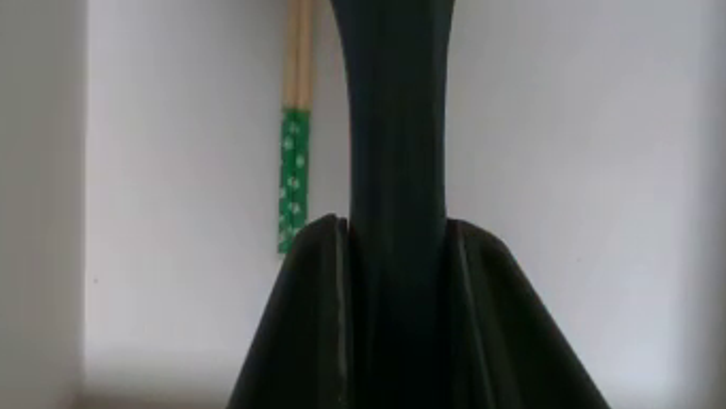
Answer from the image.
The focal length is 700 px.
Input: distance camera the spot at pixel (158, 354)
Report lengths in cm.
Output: 34.0 centimetres.
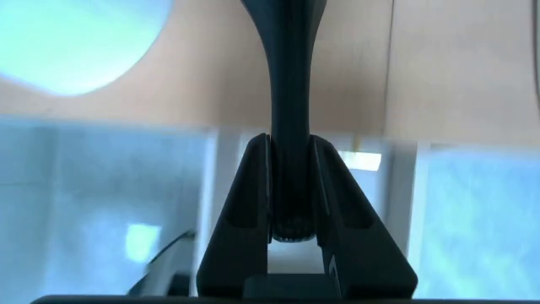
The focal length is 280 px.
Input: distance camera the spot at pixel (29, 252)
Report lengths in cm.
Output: 105.3 centimetres.
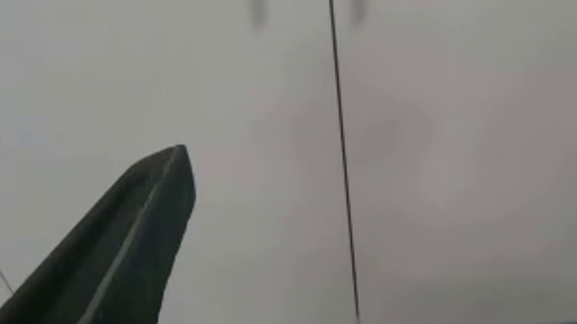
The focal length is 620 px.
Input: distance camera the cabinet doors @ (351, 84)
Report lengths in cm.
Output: 55.6 centimetres.
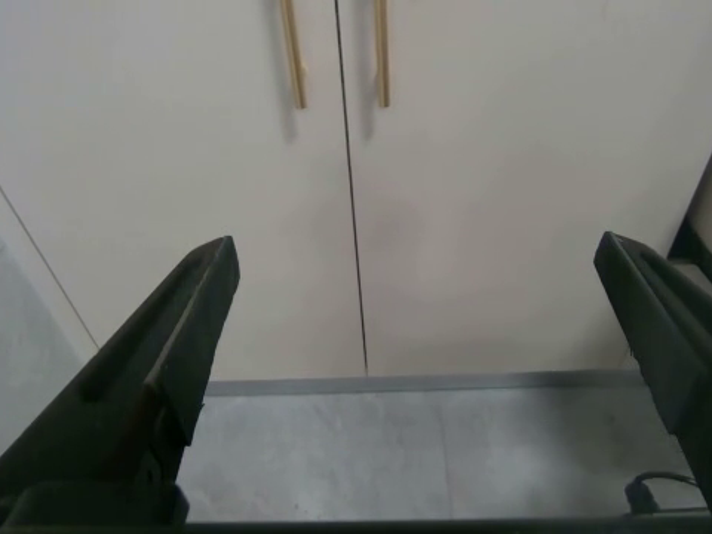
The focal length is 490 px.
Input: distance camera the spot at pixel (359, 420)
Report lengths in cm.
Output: 85.2 centimetres.
